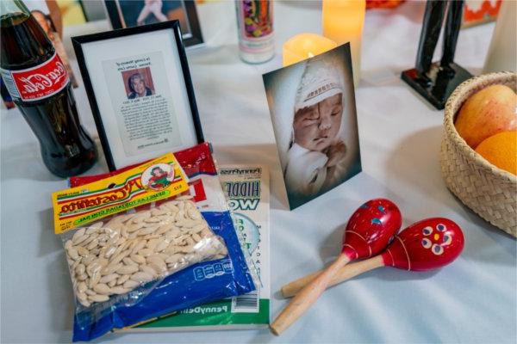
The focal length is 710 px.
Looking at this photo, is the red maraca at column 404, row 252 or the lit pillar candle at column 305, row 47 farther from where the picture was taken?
The lit pillar candle is farther.

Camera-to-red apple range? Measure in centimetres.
The red apple sits about 80.6 cm away.

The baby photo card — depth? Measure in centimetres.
Roughly 80.0 cm.

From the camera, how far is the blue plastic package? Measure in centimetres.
Approximately 73.3 cm.

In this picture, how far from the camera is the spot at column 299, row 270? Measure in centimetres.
77.1 cm or so.

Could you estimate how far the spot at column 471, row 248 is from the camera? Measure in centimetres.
Roughly 78.6 cm from the viewpoint.

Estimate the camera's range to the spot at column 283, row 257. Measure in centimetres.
Around 78.5 cm.

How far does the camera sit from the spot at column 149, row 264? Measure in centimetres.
I'd estimate 73.3 cm.

